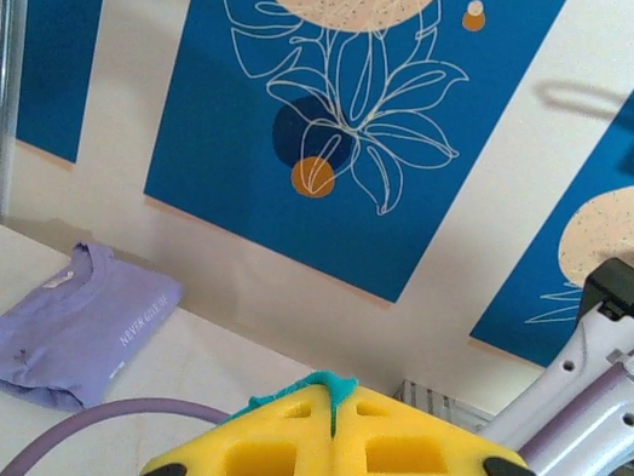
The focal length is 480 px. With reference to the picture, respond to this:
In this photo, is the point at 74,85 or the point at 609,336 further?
the point at 74,85

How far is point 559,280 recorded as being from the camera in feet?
2.178

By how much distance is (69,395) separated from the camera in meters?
0.525

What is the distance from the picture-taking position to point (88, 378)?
0.517 metres

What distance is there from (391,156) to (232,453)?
589 mm

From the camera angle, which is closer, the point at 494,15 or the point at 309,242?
the point at 494,15

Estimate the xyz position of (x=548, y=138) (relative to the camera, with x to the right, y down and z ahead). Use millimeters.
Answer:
(292, -125, 588)

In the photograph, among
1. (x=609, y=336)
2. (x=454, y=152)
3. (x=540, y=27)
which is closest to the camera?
(x=609, y=336)

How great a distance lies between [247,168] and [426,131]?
0.252 metres

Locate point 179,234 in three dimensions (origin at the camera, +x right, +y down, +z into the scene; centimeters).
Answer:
(-21.1, -0.6, 73.7)

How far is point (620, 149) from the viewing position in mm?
578

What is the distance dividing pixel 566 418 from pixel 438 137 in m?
0.442

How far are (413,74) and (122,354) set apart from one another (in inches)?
19.26

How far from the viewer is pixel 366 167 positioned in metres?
0.644

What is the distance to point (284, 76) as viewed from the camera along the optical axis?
61.4 centimetres

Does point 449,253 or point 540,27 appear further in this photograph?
point 449,253

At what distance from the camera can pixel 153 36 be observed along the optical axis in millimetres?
621

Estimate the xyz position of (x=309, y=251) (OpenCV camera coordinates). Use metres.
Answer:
(-0.012, 0.020, 0.712)

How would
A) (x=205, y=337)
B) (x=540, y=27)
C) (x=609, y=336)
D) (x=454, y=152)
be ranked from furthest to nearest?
1. (x=205, y=337)
2. (x=454, y=152)
3. (x=540, y=27)
4. (x=609, y=336)

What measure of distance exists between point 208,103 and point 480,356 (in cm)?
55.3

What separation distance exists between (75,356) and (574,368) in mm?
491

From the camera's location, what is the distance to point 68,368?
0.512 meters

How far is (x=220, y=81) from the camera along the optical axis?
0.630 meters
